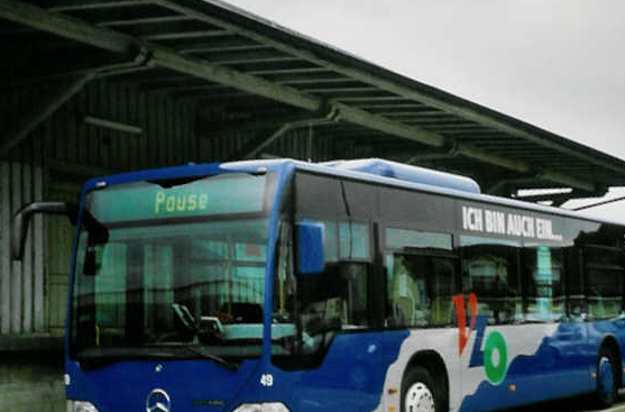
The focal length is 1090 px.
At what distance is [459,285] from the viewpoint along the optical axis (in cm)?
1221

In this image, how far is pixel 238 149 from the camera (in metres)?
17.7

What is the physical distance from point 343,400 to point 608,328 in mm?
7509

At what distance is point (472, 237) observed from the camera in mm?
12679

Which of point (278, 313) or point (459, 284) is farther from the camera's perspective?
point (459, 284)

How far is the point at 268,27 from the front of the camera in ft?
38.9

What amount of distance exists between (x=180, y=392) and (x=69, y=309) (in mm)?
1538

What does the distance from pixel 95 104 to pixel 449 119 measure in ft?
20.2

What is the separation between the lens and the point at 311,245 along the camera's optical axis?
31.2ft

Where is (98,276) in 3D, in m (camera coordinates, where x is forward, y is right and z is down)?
(10.17, -1.99, 0.66)

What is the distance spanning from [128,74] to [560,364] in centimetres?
704

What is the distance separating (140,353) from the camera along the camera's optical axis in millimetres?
9687

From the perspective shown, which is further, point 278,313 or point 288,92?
point 288,92

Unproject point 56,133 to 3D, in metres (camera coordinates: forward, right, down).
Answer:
(14.07, -3.26, -0.93)

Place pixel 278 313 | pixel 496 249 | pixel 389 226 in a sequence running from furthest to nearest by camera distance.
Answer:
1. pixel 496 249
2. pixel 389 226
3. pixel 278 313

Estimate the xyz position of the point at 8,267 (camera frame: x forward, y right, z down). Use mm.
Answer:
(13079, -3613, 737)

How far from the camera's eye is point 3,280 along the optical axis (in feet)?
42.6

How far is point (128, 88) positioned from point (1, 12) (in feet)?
16.4

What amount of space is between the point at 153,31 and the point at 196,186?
311 cm

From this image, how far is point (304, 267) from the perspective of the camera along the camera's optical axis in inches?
372

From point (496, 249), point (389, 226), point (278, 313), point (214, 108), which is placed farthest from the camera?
point (214, 108)

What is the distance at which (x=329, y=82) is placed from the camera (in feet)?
49.1

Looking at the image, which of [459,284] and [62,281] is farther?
[62,281]
